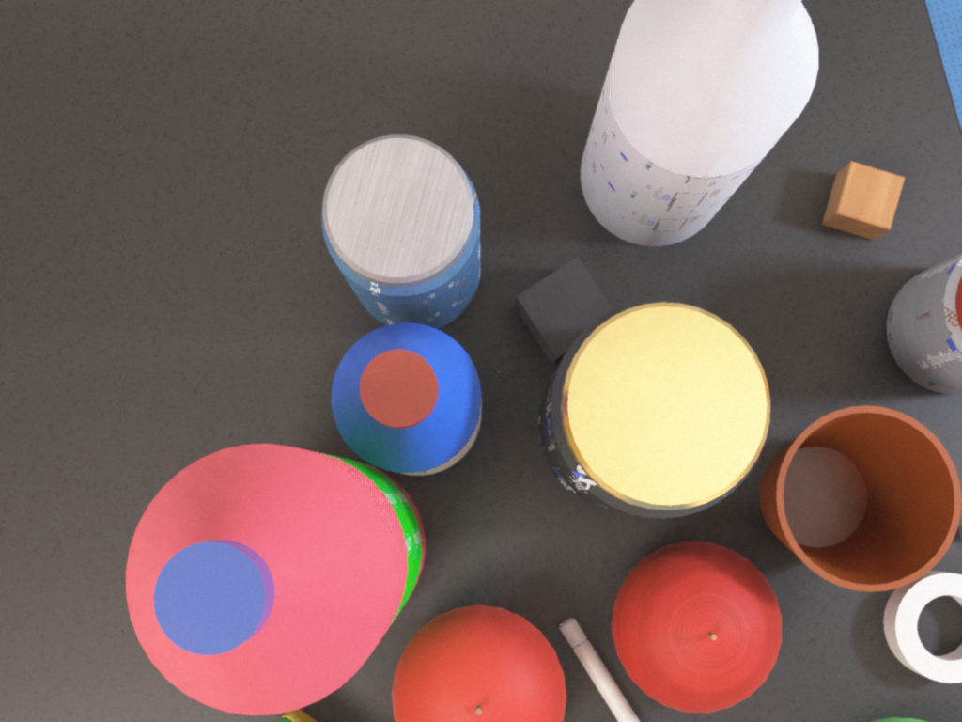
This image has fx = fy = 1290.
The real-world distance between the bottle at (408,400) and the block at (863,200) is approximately 28.0cm.
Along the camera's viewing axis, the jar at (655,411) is 51.0cm out.
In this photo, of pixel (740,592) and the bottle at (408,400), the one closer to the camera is the bottle at (408,400).
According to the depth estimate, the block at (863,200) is 64.3cm from the camera.
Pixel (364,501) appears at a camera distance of 42.2cm.
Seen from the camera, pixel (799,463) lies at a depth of 65.4cm.
